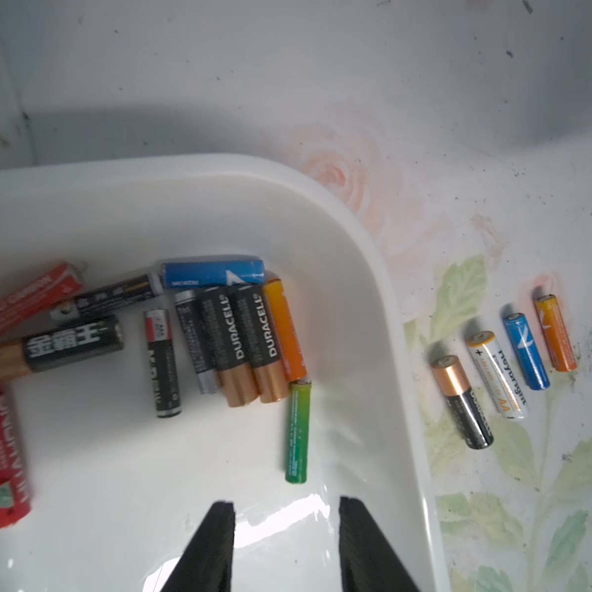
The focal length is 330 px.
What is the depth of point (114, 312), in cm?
13.6
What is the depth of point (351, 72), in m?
0.166
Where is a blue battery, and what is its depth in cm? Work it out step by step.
Pixel: (515, 321)
Edges: (512, 314), (540, 389)
Span in pixels = sqrt((540 - 512)**2 + (389 - 314)**2) = 80 px
Real span ~ 4.3 cm
Distance = focal length * real span / span in pixels = 330 * 4.3 / 80 = 17.7 cm
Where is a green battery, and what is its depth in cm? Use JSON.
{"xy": [298, 438], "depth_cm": 14.9}
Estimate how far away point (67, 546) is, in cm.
12.9
